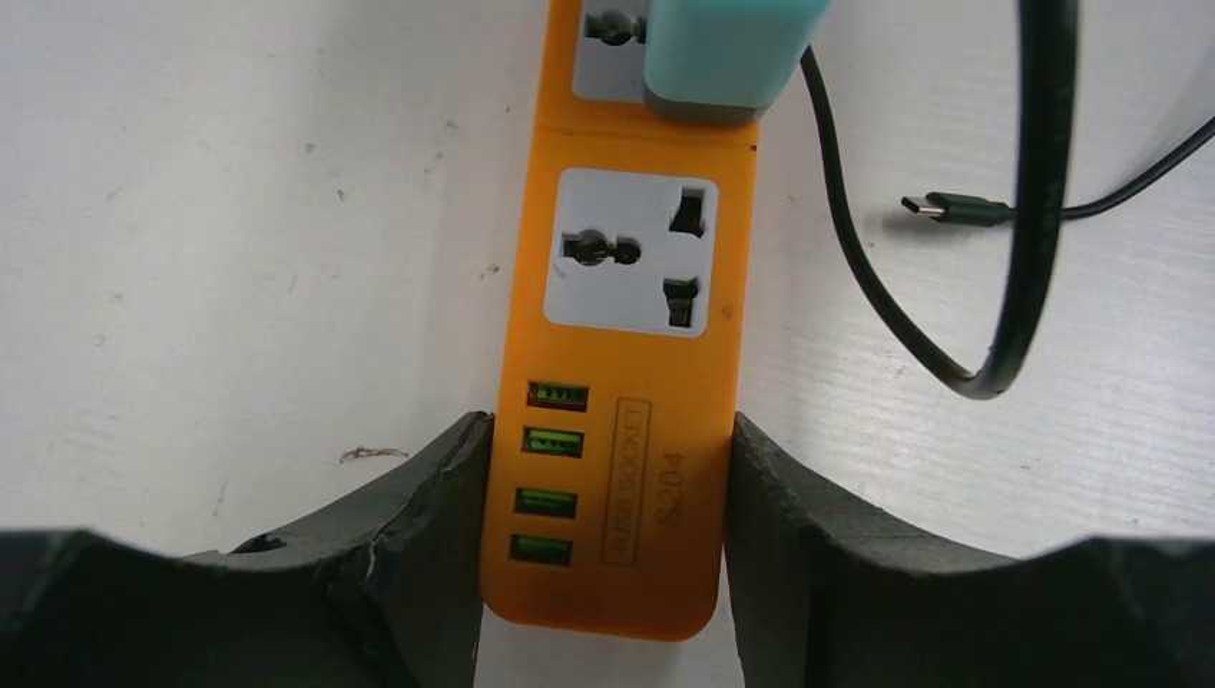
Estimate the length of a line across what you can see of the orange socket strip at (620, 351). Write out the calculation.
True span ≈ 10.7 cm
Endpoints: (593, 632), (645, 107)
Apparent span = √((645 - 593)² + (632 - 107)²) = 528 px
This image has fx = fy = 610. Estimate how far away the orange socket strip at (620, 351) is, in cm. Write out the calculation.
Depth = focal length × true span / apparent span = 610 × 10.7 / 528 = 12.4 cm
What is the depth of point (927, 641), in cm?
4.7
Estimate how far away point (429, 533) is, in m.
0.085
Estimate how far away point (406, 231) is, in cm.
15.0
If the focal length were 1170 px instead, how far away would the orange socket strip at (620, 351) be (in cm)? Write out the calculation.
Depth = focal length × true span / apparent span = 1170 × 10.7 / 528 = 23.7 cm
